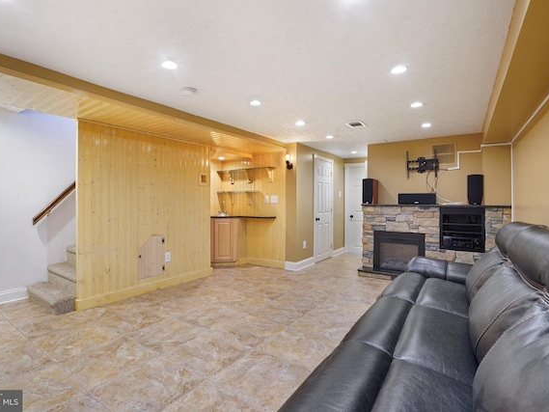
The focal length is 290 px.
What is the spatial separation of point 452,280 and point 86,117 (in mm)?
4105

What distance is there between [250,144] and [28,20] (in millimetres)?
3346

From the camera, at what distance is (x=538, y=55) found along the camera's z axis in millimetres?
1768

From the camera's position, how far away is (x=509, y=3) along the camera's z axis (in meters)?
1.63

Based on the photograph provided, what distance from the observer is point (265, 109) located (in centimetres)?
343

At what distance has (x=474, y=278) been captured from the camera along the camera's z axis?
2157 millimetres

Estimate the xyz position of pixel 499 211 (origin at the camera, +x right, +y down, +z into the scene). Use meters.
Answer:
(3.09, 0.08, 4.17)

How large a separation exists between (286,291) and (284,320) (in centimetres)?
101

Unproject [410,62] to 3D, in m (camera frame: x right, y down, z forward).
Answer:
(1.04, -1.10, 2.30)

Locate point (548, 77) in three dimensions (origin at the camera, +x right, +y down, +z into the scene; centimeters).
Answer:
(186, -87, 207)

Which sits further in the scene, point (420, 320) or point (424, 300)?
point (424, 300)

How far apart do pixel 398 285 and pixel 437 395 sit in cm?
141

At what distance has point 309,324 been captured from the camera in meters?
2.95

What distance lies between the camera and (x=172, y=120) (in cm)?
339

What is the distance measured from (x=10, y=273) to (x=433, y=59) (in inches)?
201

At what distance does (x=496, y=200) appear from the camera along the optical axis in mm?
4382

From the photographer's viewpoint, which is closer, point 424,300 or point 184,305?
point 424,300

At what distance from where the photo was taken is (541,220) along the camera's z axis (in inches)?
106

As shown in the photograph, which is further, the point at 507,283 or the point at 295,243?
the point at 295,243

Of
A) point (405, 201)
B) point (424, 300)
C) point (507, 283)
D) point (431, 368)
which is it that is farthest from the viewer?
point (405, 201)

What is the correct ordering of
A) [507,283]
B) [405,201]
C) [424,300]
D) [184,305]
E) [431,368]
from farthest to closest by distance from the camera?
[405,201] > [184,305] > [424,300] > [507,283] > [431,368]

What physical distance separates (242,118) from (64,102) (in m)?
1.90

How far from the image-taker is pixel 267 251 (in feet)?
18.7
